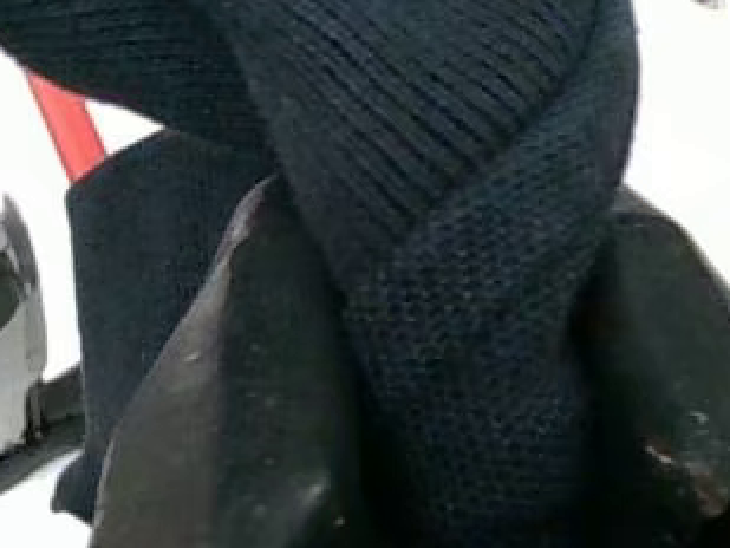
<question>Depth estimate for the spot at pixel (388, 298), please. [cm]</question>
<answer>Around 6.1 centimeters.</answer>
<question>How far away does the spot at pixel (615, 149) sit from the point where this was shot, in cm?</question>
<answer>Around 6.5 centimeters.</answer>
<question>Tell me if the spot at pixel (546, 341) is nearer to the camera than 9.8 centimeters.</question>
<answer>Yes.</answer>
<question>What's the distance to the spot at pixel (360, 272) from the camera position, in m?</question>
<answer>Around 0.063 meters.</answer>
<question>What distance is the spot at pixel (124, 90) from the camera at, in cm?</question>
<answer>Around 8.2 centimeters.</answer>
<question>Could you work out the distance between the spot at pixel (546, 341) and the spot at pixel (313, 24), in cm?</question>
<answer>Around 2.6 centimeters.</answer>
